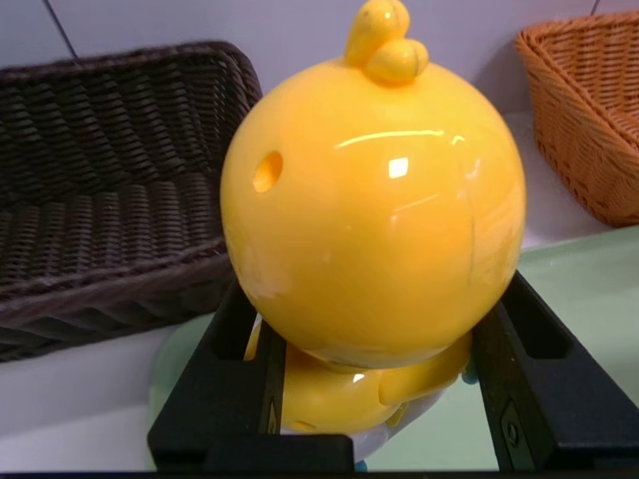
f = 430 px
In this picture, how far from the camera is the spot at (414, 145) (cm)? 7.1
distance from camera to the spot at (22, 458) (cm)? 24.4
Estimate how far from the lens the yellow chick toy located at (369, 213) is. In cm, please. 6.9
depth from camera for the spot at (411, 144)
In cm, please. 7.1
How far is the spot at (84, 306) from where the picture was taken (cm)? 18.9
